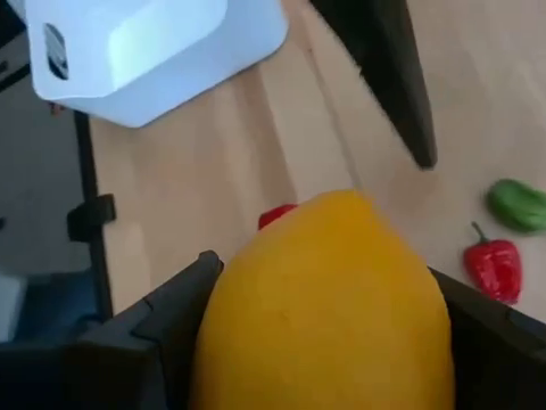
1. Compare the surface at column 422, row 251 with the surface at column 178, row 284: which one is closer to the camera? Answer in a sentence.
That would be the surface at column 178, row 284.
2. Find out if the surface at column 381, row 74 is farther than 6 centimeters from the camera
yes
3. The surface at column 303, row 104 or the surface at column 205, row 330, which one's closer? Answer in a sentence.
The surface at column 205, row 330 is nearer.
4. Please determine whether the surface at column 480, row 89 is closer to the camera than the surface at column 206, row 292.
no
